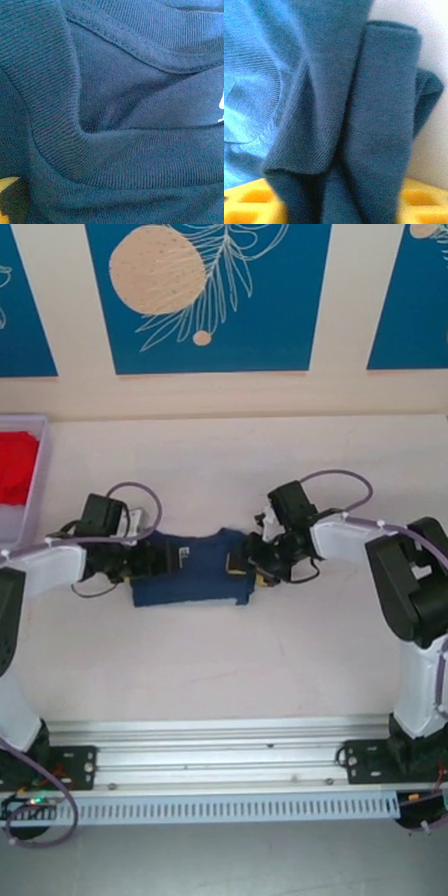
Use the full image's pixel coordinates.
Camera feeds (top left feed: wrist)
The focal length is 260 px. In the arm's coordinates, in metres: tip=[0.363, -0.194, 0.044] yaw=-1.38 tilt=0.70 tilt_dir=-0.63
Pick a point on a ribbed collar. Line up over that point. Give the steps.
Ribbed collar: at (142, 154)
Spot straight below the gripper: (140, 190)
Offset right in the picture ≈ 0.002 m
Offset up in the picture ≈ 0.012 m
Picture right, in the arm's axes = (cos(yaw), sin(yaw)) = (cos(-1.38), sin(-1.38)) = (0.190, -0.982)
Picture up, in the arm's axes = (-sin(yaw), cos(yaw)) = (0.982, 0.190)
Move = offset right × picture right + offset up × picture up = 0.002 × (0.190, -0.982) + 0.012 × (0.982, 0.190) = (0.012, 0.000) m
Goal = tip + move = (0.363, -0.194) + (0.012, 0.000) = (0.375, -0.194) m
Distance to move = √(0.012² + 0.000²) = 0.012 m
Already lined up (within 0.02 m)? 0.012 < 0.02, so yes
